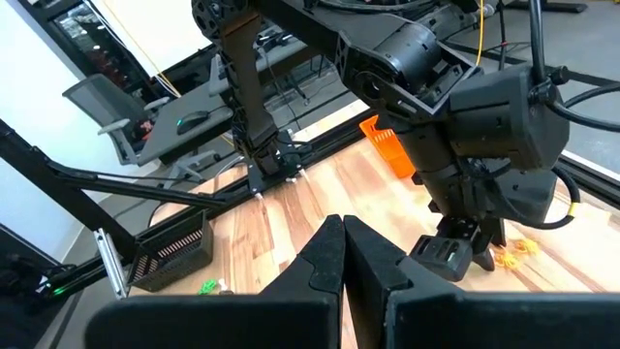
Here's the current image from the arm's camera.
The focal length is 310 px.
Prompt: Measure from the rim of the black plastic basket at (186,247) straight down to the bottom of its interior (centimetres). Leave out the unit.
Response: 4

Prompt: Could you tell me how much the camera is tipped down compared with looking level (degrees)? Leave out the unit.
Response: 33

